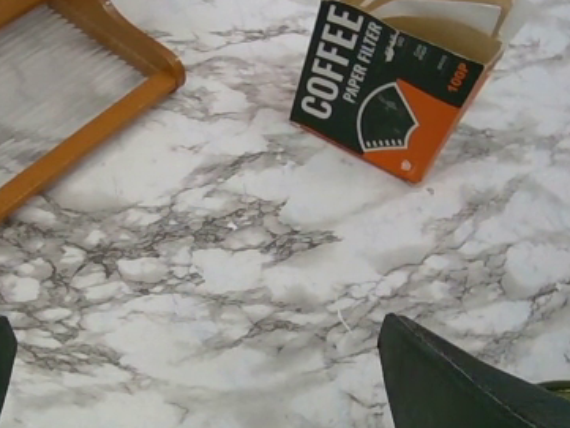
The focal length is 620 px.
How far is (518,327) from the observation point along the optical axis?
51.1 centimetres

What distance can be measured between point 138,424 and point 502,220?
0.360 m

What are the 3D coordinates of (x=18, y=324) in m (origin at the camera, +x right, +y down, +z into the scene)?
(-0.197, 0.082, 0.436)

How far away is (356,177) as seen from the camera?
22.35 inches

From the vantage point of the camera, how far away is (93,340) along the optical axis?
44.1 cm

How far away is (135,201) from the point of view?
0.513 meters

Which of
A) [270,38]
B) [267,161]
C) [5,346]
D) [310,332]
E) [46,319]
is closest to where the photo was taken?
[5,346]

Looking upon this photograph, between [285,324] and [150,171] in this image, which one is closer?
[285,324]

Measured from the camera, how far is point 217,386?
43.9cm

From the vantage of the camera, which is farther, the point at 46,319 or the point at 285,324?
the point at 285,324

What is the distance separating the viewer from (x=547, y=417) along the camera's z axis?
0.087m

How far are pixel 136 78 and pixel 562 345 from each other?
439mm

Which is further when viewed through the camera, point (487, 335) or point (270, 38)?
point (270, 38)

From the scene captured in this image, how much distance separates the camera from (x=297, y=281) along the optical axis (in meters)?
0.499

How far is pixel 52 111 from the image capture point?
54.9 cm

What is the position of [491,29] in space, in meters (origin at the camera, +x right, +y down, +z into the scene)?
(0.143, -0.128, 0.455)

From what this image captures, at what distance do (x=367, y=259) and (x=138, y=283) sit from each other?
0.189 m

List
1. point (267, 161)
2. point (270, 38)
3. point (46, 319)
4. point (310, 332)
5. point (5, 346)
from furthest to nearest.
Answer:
point (270, 38) → point (267, 161) → point (310, 332) → point (46, 319) → point (5, 346)

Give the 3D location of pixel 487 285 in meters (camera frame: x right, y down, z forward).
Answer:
(0.167, 0.060, 0.528)

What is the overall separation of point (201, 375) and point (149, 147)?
21.4cm

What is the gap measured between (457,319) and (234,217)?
198 mm

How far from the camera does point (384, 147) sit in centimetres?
55.8

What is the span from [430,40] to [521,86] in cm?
24.1
